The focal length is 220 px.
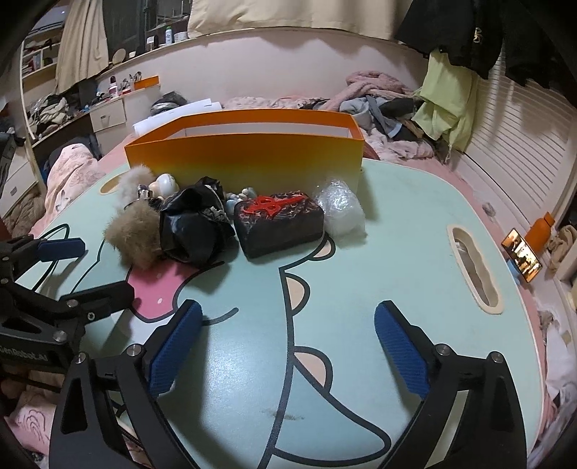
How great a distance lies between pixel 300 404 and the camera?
0.261 ft

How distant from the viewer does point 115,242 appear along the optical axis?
0.122 m

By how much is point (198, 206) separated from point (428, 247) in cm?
17.6

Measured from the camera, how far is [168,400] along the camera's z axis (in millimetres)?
75

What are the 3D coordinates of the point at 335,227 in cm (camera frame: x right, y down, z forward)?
(3.2, -1.0, 15.0)

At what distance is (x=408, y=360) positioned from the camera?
6.9 centimetres

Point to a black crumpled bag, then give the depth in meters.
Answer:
(197, 226), 0.120 meters

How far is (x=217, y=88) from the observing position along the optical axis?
1.132 metres

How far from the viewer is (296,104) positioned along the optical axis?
3.266ft

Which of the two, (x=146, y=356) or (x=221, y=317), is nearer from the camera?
(x=146, y=356)

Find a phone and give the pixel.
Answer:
(521, 260)

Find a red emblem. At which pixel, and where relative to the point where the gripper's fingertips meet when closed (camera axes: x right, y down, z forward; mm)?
[267, 206], offset (-14, -59, 13)

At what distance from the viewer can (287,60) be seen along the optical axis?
3.227 feet

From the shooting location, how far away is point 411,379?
0.063 metres

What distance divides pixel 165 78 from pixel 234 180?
1.597 m

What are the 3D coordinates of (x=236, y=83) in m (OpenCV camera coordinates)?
(-0.316, -0.982, 1.106)

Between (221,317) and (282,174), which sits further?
(282,174)

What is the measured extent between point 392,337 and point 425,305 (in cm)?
5.1

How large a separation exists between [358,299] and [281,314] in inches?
1.78

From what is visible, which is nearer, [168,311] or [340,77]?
[168,311]
